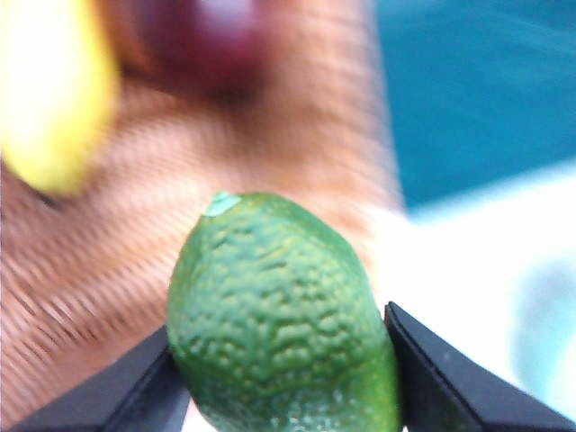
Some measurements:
Operator: How far is the spot at pixel (26, 400) from where the picture was taken (inches)? Tell me briefly.
Robot: Around 7.7 inches.
Operator: Ranking the spot at pixel (276, 152) and the spot at pixel (238, 392) by distance from the camera, which comes out farther? Answer in a sentence.
Robot: It's the spot at pixel (276, 152).
Operator: Is the spot at pixel (99, 116) further away from the camera than the spot at pixel (424, 124)?
Robot: no
Operator: What's the depth of the spot at pixel (358, 360) in this frame (inches)? Tell me briefly.
Robot: About 3.2 inches from the camera.
Operator: Find the distance between the spot at pixel (37, 85) and the camera. (Unit: inches) Answer in a sentence.
Robot: I'd estimate 6.3 inches.
Operator: What is the direct line distance between the spot at pixel (26, 400) and the spot at pixel (238, 392) (inches)? Tell me briefly.
Robot: Just about 6.9 inches.
Operator: Give me the direct distance from the spot at pixel (276, 152) to the spot at pixel (99, 116). (Unit: inches) Tell me briefly.
Robot: Somewhere around 3.2 inches.
